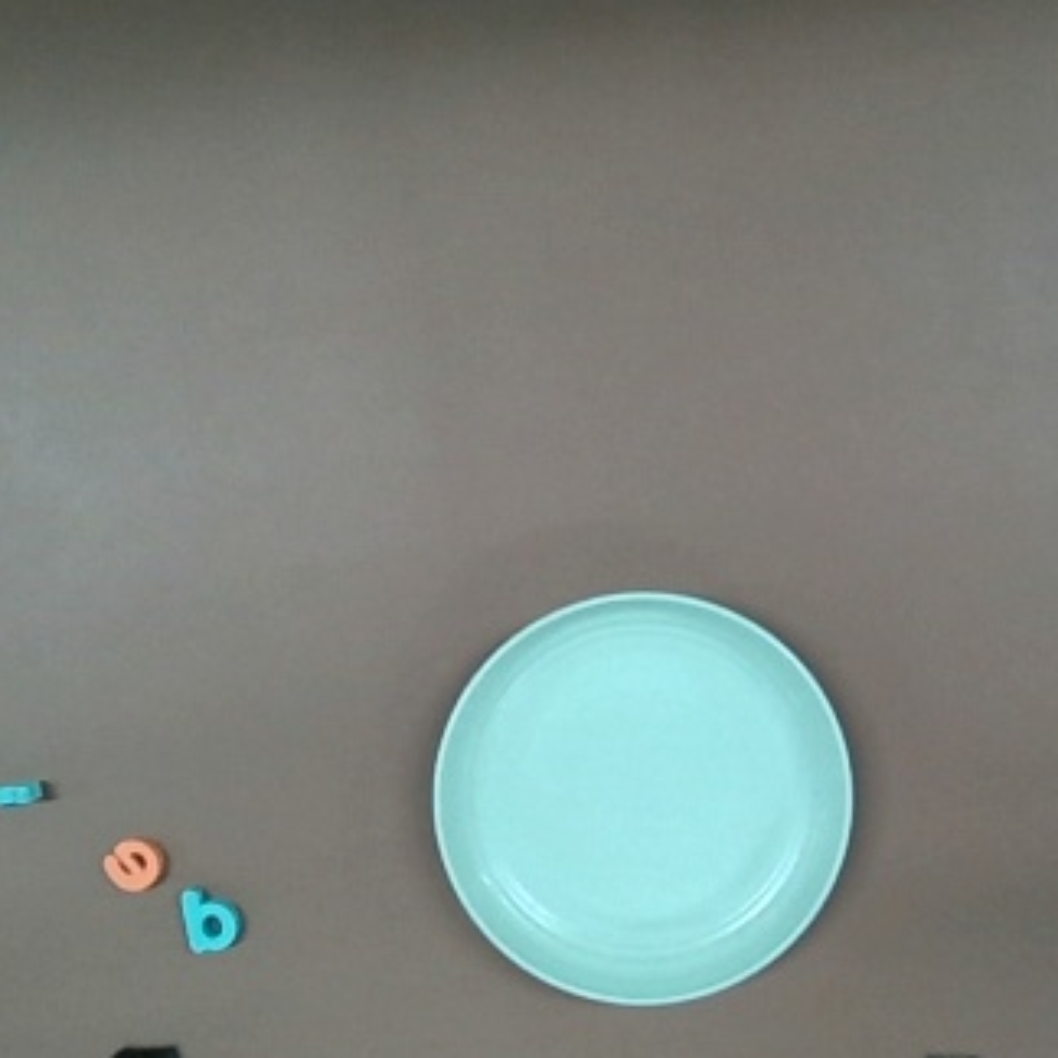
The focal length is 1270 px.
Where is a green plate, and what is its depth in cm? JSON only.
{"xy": [641, 798], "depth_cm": 62.2}
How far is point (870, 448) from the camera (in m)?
0.613
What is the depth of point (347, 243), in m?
0.606
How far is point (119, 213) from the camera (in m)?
0.605
